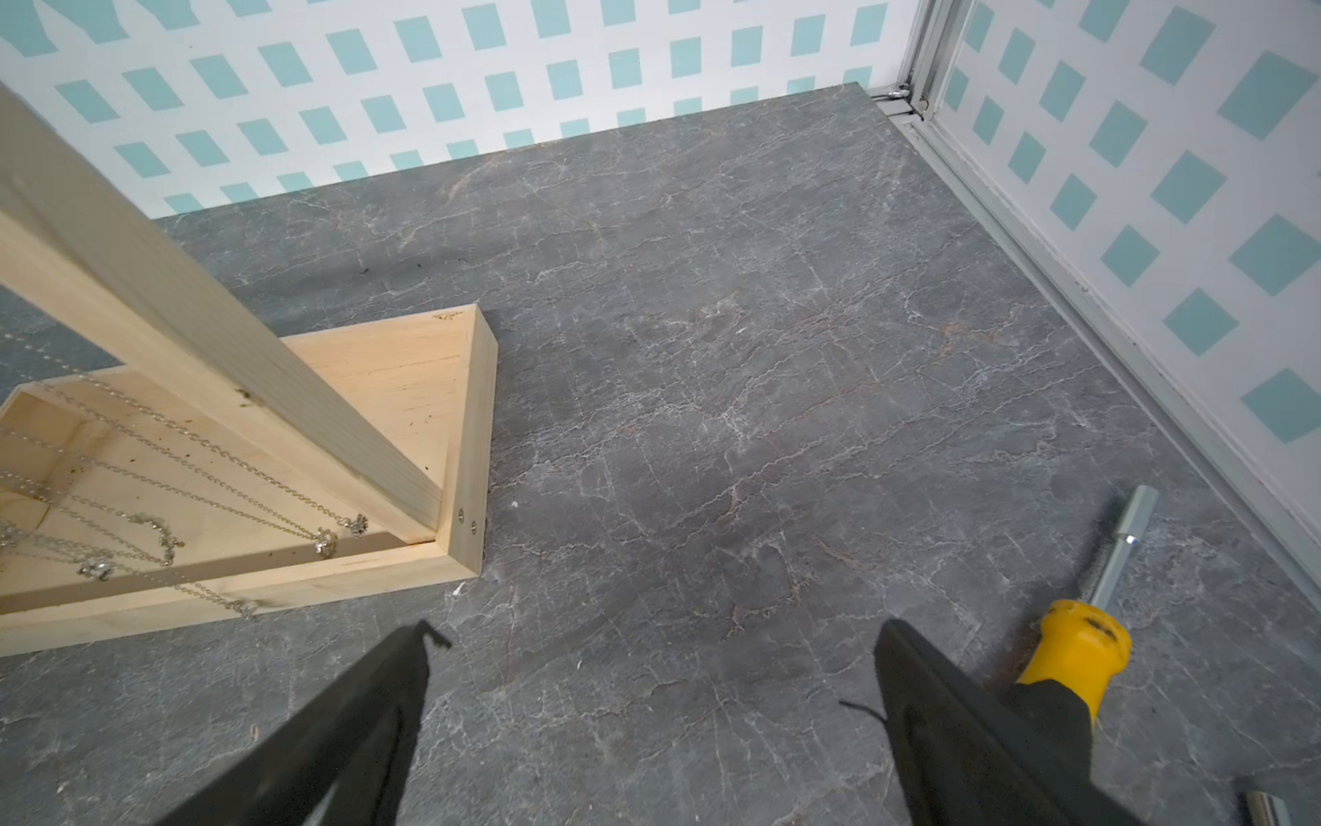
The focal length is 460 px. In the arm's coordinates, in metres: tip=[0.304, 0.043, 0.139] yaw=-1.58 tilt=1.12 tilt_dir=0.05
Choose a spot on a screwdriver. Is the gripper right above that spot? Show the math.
Screwdriver: pixel (1084, 649)
Going straight down, the gripper lands at: (687, 724)
Gap right in the image ≈ 0.156 m
Gap up in the image ≈ 0.020 m
Image right, in the arm's axes = (cos(yaw), sin(yaw)) = (cos(-1.58), sin(-1.58)) = (-0.009, -1.000)
Image up, in the arm's axes = (-sin(yaw), cos(yaw)) = (1.000, -0.009)
Move = gap right × image right + gap up × image up = 0.156 × (-0.009, -1.000) + 0.020 × (1.000, -0.009) = (0.019, -0.156) m
Target = tip + move = (0.304, 0.043) + (0.019, -0.156) = (0.323, -0.113) m
Length of the move = √(0.019² + (-0.156)²) = 0.157 m
Lined up (within 0.02 m)? 0.157 ≥ 0.02, so no
